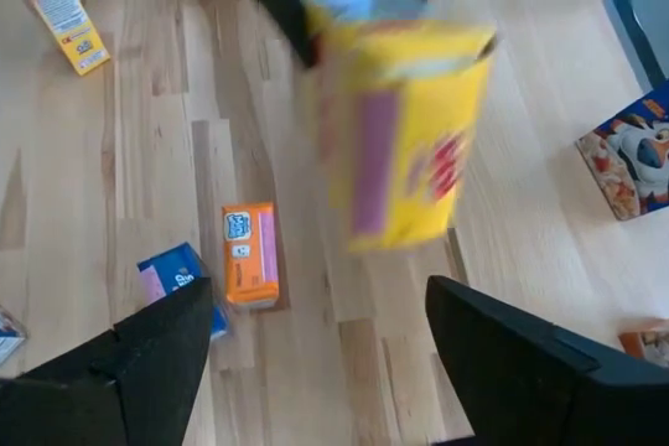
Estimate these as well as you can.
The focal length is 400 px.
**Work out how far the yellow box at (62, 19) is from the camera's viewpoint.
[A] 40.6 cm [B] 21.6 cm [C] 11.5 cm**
A

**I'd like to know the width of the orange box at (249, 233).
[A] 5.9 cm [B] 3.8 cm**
B

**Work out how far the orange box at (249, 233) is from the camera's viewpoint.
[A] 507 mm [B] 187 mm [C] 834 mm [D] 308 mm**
D

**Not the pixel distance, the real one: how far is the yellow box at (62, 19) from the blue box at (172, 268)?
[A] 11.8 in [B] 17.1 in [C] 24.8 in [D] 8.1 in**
A

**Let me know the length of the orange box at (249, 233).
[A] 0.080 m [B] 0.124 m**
A

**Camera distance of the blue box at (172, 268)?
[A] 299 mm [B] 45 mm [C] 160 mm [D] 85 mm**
A

